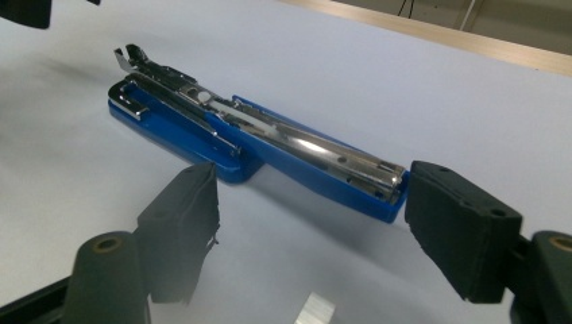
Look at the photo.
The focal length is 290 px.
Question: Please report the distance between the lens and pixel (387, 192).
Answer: 122 mm

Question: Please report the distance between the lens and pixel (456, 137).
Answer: 200 mm

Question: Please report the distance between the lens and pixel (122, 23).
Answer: 332 mm

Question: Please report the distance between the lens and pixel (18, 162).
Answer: 184 mm

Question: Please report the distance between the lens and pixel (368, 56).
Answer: 278 mm

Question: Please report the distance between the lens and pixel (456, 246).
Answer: 69 mm

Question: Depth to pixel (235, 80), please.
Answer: 250 mm

